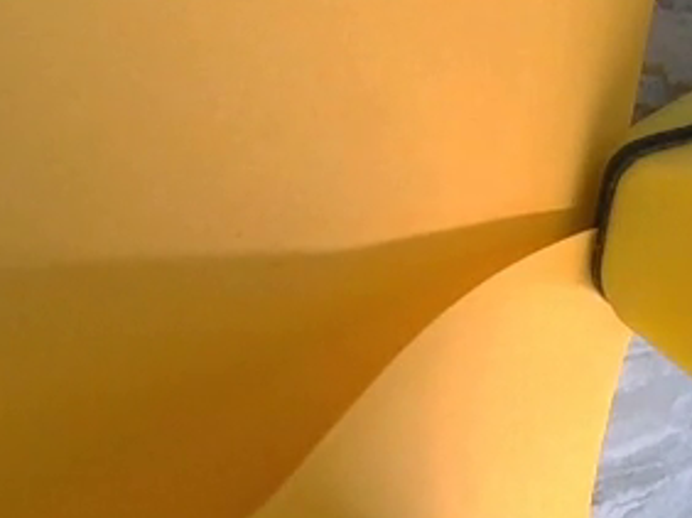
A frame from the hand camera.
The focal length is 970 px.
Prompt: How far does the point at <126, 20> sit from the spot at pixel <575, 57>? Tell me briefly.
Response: About 1.8 in.

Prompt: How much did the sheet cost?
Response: Can't tell from the photo.

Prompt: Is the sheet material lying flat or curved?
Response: It is curved, with part of it bending over and casting a shadow.

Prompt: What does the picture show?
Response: A close-up of a smooth yellow-orange sheet with a curved edge, beside a yellow object with a black band, over a grey marbled surface.

